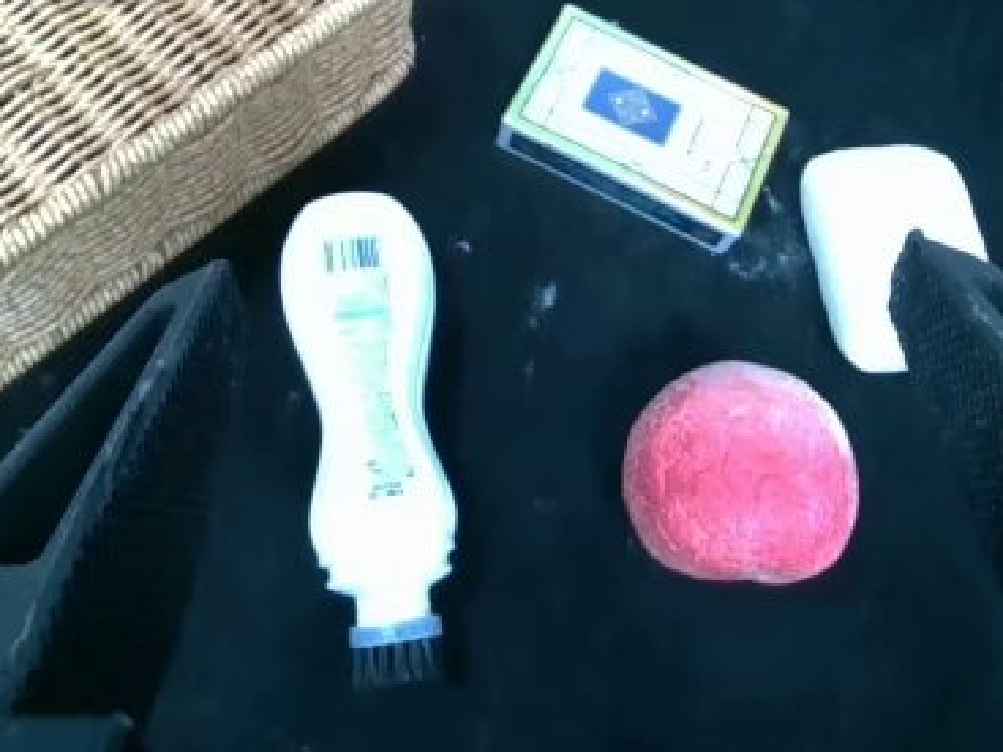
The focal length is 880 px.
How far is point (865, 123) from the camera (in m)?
0.367
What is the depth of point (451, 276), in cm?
31.6
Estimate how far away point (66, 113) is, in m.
0.308
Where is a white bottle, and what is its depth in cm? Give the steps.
Position in the image: (358, 265)
Endpoints: (349, 194), (394, 682)
Size in the image = √((394 − 349)² + (682 − 194)²) = 490 px
True size ≈ 14.7 cm
Depth = focal length × true size ÷ size in the image = 880 × 14.7 ÷ 490 = 26.4 cm
